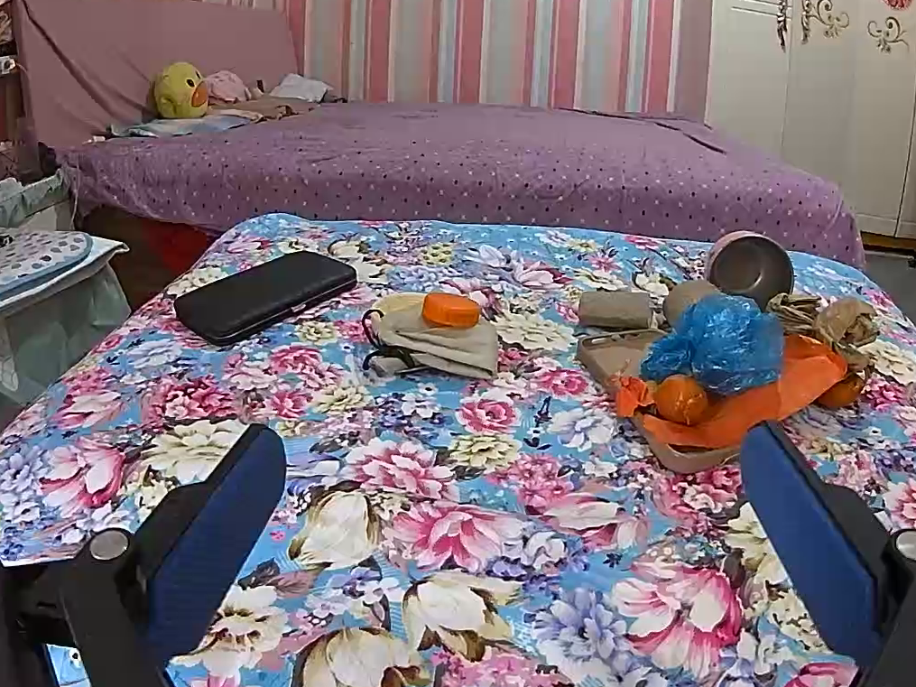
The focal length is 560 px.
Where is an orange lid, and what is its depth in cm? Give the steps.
Location: (457, 311)
Endpoints: (423, 306), (480, 315)
Apparent size = sqrt((480 - 423)^2 + (315 - 306)^2) = 58 px
Actual size ≈ 3.9 cm
Depth = focal length * actual size / apparent size = 560 * 3.9 / 58 = 37.7 cm
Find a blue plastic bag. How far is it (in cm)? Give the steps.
Location: (723, 339)
Endpoints: (706, 390), (726, 294)
Apparent size = sqrt((726 - 706)^2 + (390 - 294)^2) = 98 px
Actual size ≈ 5.8 cm
Depth = focal length * actual size / apparent size = 560 * 5.8 / 98 = 33.1 cm
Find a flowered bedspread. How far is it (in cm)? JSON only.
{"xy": [492, 637], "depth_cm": 18.4}
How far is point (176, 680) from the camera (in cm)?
13.8
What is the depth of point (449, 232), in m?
0.607
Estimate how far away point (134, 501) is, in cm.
21.3
